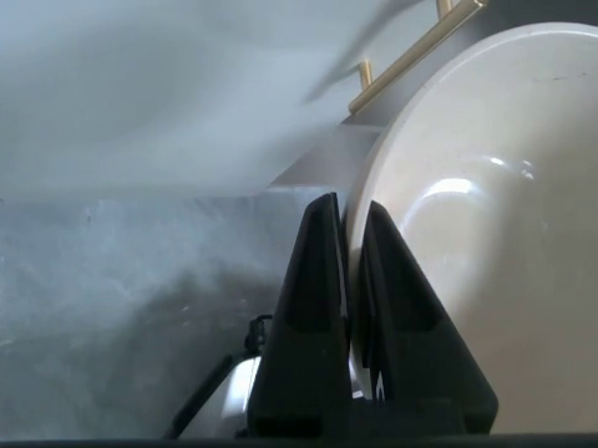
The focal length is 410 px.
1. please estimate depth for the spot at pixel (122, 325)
Roughly 739 millimetres
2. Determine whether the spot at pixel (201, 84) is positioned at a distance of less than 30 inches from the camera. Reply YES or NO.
YES
